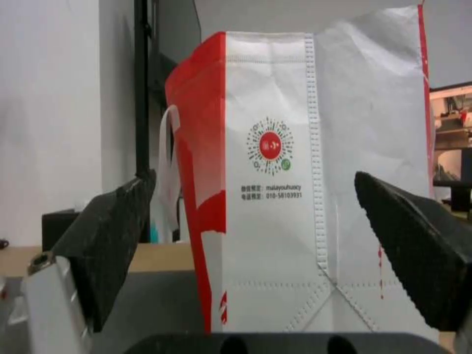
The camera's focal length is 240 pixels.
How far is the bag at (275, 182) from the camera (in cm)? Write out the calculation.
Physical size ≈ 25.6 cm
Edge pixels: (182, 189), (428, 173)
Size in pixels = √((428 − 182)² + (189 − 173)²) = 247 px
Distance from the camera = focal length × physical size / size in pixels = 240 × 25.6 / 247 = 24.9 cm
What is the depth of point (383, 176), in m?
0.223
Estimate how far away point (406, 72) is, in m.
0.228
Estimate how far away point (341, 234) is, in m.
0.222
